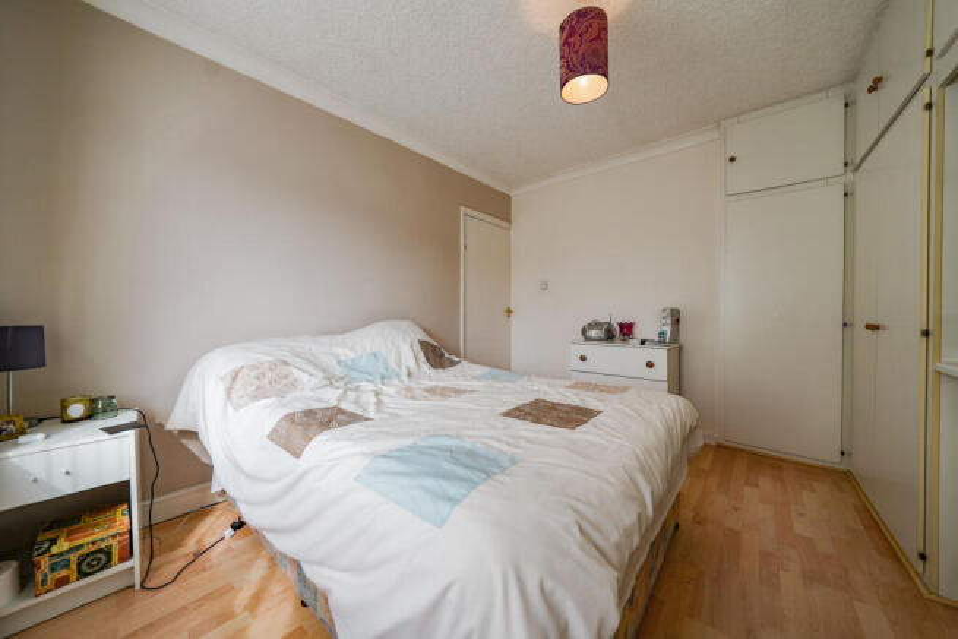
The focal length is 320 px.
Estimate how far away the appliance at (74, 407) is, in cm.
134.9
